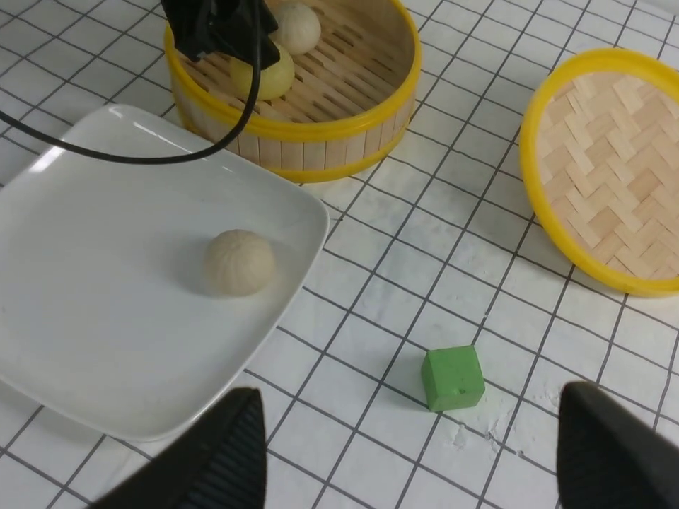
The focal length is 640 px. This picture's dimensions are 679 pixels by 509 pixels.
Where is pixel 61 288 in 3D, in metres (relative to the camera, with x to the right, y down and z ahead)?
(-0.205, 0.026, 0.492)

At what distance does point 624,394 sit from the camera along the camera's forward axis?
473 millimetres

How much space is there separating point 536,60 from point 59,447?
0.575 m

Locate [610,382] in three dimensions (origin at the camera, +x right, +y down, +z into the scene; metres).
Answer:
(0.207, 0.098, 0.477)

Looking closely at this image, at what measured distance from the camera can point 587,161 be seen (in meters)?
0.553

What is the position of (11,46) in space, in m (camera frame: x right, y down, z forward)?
(-0.312, -0.199, 0.642)

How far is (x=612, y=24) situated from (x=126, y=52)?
0.531m

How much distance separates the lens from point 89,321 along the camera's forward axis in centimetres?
47.9

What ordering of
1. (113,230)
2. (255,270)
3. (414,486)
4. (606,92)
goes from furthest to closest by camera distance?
(606,92)
(113,230)
(255,270)
(414,486)

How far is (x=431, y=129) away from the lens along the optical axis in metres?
0.617

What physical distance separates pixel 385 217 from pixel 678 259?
0.839 feet

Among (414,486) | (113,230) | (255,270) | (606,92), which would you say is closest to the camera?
(414,486)

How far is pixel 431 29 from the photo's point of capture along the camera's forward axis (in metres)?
0.702

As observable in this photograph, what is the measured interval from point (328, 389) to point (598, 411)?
1.231ft

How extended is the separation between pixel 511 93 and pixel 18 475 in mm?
539

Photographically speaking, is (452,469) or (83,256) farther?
(83,256)

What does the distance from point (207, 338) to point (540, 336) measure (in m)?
0.256

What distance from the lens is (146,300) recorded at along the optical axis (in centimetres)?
49.1

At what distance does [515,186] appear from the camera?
0.583 m

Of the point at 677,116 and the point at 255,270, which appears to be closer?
the point at 255,270

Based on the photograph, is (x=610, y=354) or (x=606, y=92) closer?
(x=610, y=354)

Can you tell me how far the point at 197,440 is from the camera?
3.76 inches

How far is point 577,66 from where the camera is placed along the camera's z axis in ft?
1.820
